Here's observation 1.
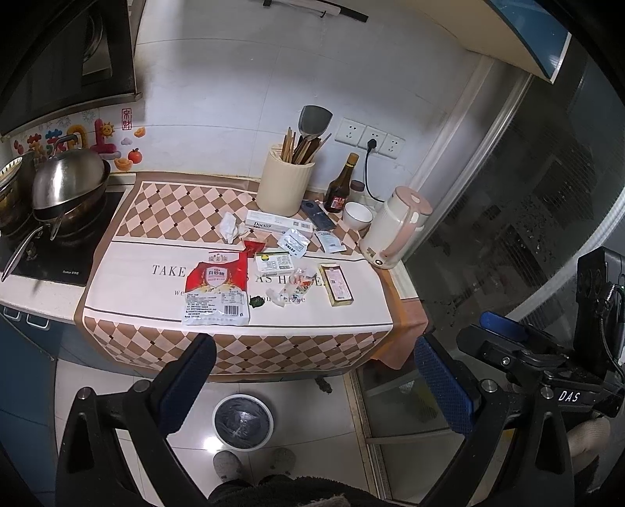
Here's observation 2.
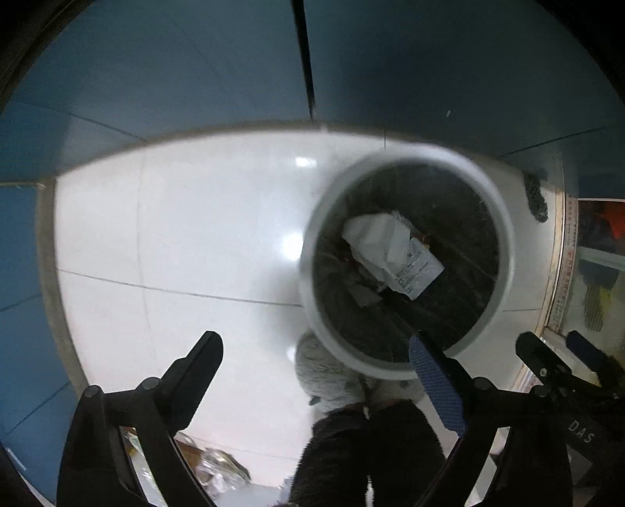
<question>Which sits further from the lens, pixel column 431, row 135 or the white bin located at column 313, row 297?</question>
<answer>Farther: pixel column 431, row 135</answer>
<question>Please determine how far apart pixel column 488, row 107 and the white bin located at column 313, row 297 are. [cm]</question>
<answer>Looks like 32.3 cm.</answer>
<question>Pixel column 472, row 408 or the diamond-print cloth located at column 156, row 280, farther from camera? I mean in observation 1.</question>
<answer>The diamond-print cloth located at column 156, row 280 is deeper.</answer>
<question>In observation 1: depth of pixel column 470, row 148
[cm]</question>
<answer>About 64.9 cm from the camera.</answer>
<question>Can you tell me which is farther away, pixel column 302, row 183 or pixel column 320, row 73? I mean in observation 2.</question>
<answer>Pixel column 302, row 183 is the farther one.</answer>
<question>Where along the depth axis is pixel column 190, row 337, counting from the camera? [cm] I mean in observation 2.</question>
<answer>Maybe 50.9 cm.</answer>
